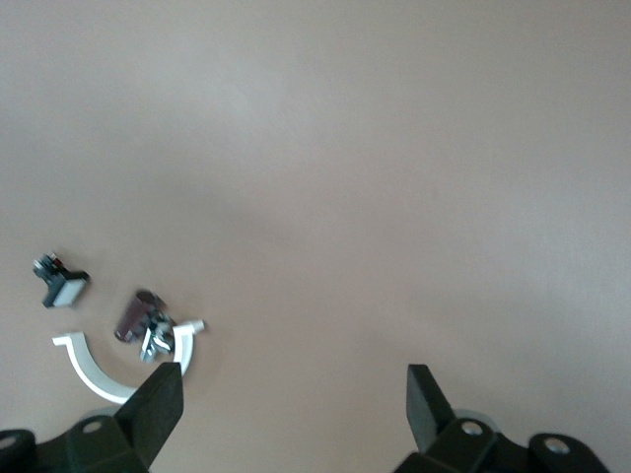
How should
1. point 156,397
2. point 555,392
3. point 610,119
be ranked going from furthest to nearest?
point 555,392, point 610,119, point 156,397

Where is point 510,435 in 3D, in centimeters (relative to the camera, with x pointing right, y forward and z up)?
(20.6, 40.8, -20.9)

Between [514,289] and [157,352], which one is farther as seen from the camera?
[157,352]

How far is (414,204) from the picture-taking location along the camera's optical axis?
40.2 centimetres

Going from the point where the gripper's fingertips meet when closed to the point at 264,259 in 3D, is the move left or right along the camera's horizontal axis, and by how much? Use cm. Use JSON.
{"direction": "left", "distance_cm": 5.1}

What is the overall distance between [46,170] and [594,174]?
622 millimetres

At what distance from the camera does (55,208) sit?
48.2 cm

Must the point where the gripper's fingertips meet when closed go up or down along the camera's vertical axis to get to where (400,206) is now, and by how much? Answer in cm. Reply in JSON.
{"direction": "up", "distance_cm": 9.8}

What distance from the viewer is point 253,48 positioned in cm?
41.5

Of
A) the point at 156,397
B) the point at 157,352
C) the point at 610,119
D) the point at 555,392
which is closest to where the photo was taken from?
the point at 156,397

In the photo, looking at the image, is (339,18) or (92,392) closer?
(339,18)

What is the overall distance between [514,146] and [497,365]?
0.747 feet

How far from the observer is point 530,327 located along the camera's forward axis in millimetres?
393

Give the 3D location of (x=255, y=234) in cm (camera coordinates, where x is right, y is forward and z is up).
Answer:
(-7.2, 43.7, 0.8)

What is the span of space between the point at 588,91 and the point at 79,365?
641 millimetres

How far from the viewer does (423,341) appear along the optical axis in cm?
41.5

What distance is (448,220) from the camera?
0.397 m

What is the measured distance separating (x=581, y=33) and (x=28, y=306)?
711 millimetres

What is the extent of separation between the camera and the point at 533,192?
1.244 ft

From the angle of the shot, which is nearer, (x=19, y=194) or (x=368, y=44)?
(x=368, y=44)

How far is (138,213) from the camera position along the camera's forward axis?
1.513ft

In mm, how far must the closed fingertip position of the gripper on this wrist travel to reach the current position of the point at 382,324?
270

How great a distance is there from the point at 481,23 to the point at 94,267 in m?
0.520

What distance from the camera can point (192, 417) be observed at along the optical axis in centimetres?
47.6

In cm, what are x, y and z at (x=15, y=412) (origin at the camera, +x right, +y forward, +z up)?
(-42.0, 52.6, -23.8)

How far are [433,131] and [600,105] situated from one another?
0.510 ft

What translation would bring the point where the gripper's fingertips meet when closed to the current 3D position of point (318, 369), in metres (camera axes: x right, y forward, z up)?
(0.011, 0.275, -0.086)
